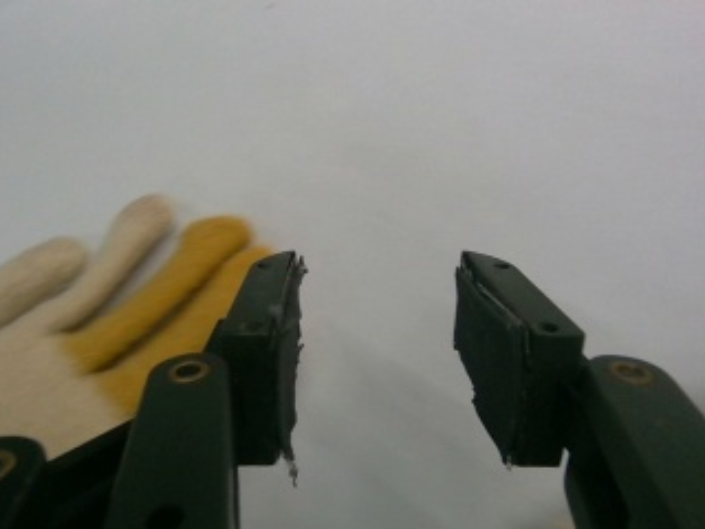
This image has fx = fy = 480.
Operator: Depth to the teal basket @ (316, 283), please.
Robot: teal basket not found
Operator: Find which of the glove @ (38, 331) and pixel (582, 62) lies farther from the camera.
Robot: pixel (582, 62)
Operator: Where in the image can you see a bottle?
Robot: not in this picture
